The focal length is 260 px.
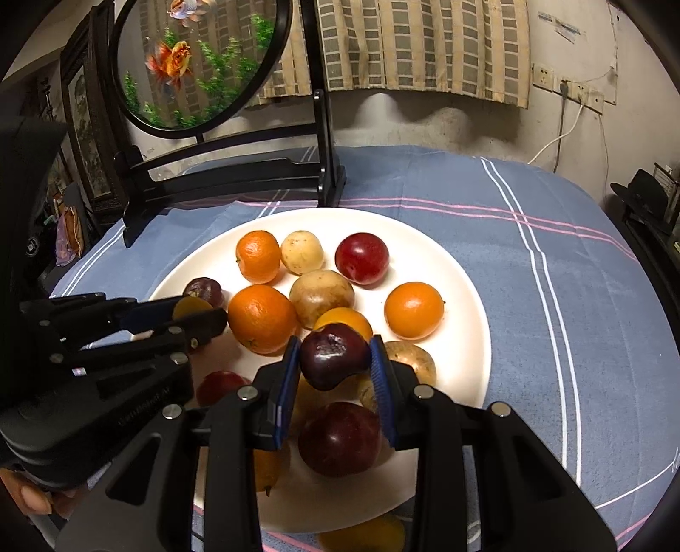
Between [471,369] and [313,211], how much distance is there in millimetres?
194

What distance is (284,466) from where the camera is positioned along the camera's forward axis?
115 mm

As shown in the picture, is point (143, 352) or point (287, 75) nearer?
point (143, 352)

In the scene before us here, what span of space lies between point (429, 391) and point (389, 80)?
32.59 inches

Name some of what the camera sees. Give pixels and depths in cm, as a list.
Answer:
- dark purple fruit (334, 355): 10.6 cm
- larger dark red fruit (340, 437): 9.5 cm

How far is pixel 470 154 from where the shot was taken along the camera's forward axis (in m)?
0.765

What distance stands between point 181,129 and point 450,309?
14.86 inches

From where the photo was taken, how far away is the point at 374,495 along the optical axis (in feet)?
0.289

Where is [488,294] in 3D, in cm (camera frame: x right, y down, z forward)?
(11.9, 1.3, 18.0)

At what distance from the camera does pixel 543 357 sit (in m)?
0.134

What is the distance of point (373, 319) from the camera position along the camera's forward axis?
185mm

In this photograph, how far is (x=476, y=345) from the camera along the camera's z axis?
13.4cm

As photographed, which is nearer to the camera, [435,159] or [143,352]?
[143,352]

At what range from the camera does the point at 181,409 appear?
0.213 ft

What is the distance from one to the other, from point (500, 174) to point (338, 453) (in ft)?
1.284

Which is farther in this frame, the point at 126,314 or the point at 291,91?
the point at 291,91

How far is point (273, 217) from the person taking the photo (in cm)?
24.9

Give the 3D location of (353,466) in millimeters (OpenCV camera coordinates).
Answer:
(7, 82, 92)
